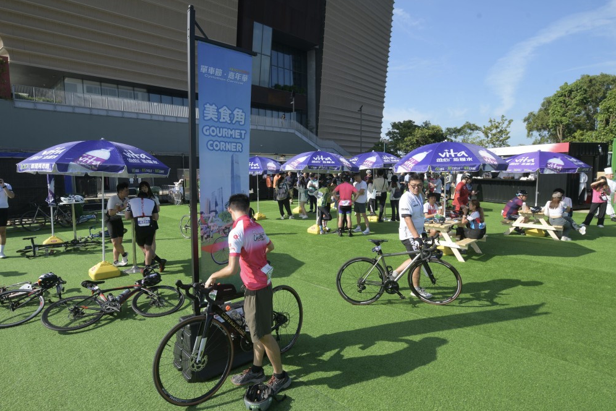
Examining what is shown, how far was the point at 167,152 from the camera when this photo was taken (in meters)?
27.9

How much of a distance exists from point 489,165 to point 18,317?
8572 mm

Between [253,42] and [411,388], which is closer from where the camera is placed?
[411,388]

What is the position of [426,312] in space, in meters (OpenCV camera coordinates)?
(1.68, 1.53, 5.00)

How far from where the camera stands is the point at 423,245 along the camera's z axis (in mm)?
5020

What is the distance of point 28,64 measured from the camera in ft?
80.6

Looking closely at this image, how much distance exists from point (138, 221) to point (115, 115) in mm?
23010

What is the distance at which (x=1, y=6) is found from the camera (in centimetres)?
2286

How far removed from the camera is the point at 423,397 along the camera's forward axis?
3090 millimetres

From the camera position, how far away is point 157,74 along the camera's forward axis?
31.6m

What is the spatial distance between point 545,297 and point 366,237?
548 cm

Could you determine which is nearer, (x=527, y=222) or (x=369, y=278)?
(x=369, y=278)

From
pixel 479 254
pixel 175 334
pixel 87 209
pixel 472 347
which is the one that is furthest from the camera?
pixel 87 209

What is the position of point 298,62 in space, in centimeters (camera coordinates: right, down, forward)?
(-127, -1930, 4731)

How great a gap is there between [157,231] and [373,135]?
167 ft

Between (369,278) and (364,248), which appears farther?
(364,248)

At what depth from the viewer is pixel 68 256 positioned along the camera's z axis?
27.1 ft

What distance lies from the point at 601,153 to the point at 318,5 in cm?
3660

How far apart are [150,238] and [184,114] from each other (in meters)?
25.1

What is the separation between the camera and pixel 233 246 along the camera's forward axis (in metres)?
2.92

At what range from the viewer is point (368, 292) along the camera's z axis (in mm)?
5409

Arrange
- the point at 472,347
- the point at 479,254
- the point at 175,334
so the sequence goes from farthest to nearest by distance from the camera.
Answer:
the point at 479,254, the point at 472,347, the point at 175,334

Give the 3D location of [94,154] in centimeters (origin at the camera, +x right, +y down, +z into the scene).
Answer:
(-385, -92, 626)
